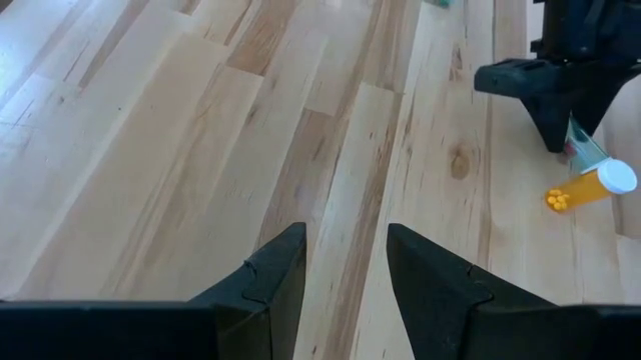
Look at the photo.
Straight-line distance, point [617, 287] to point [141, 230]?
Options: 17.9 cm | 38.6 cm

38.6 cm

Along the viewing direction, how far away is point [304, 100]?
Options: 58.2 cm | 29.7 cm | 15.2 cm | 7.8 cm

29.7 cm

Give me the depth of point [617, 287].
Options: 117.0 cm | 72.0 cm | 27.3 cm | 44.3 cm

27.3 cm

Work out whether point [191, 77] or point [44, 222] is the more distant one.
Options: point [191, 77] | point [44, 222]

point [191, 77]

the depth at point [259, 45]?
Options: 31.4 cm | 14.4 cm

31.4 cm

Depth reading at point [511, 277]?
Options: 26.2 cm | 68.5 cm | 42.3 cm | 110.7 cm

26.2 cm

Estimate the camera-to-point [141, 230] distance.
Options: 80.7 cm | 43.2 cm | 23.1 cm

23.1 cm

